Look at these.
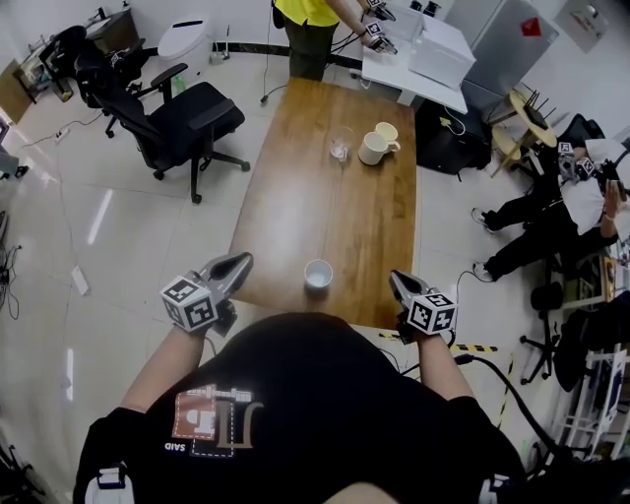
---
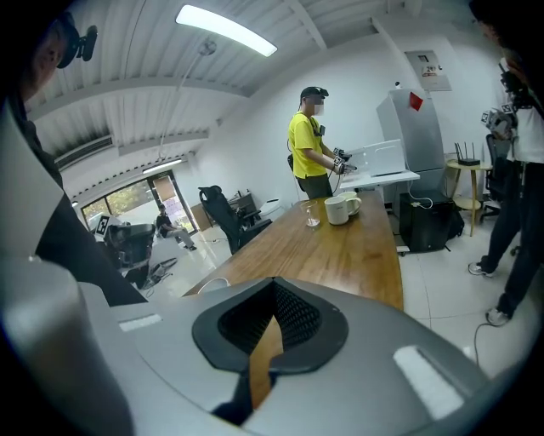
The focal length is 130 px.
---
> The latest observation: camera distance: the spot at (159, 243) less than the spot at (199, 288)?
No.
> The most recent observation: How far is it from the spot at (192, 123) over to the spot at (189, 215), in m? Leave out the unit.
3.27
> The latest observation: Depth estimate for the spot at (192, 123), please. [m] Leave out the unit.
2.46
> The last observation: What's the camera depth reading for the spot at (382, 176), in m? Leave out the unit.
0.80
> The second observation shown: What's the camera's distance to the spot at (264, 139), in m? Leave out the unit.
2.33
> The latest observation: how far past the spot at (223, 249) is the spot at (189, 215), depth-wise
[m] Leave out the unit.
1.99
